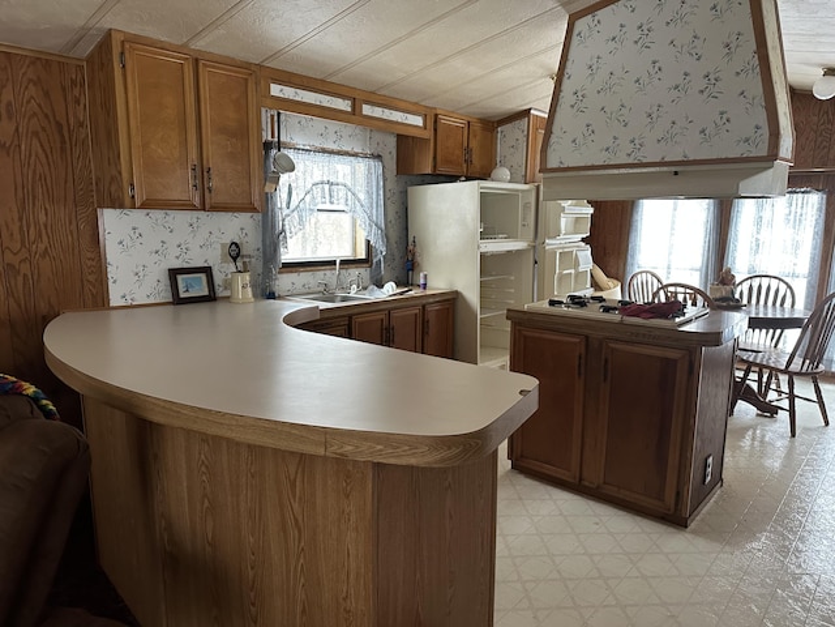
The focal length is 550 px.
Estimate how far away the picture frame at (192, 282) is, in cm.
311.8
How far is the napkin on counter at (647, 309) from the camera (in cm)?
257.8
